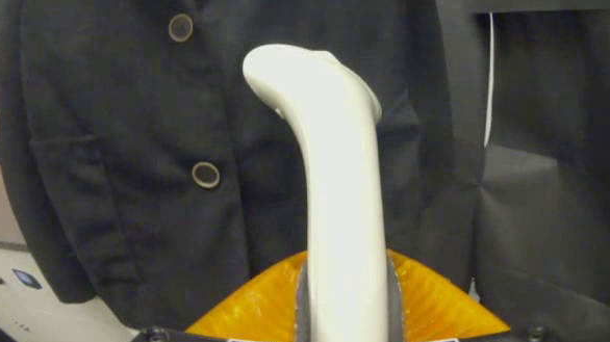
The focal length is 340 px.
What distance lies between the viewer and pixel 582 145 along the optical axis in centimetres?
52.9

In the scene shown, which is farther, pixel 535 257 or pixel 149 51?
pixel 535 257

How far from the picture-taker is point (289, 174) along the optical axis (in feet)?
0.836

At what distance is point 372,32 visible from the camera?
0.777 ft

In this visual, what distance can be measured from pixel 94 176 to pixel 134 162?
42 millimetres

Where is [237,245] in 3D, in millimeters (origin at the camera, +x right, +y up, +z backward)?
(-56, -71, -265)

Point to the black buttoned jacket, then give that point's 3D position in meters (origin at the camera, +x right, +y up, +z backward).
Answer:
(146, 85), at (-0.121, 0.067, -0.224)

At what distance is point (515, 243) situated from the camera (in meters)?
0.770

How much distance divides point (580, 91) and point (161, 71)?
723mm

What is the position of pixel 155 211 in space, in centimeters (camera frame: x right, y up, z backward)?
(-12.0, -4.1, -24.9)

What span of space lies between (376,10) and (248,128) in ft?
0.481

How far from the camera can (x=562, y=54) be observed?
0.503m

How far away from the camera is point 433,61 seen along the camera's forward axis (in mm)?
290

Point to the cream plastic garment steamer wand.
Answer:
(333, 200)

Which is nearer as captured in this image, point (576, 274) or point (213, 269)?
point (213, 269)

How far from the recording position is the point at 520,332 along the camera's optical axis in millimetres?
67

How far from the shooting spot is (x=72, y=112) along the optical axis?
0.221m

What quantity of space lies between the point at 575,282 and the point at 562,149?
0.417 metres

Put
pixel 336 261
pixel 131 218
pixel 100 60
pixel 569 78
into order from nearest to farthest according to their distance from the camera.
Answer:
pixel 336 261 → pixel 100 60 → pixel 131 218 → pixel 569 78
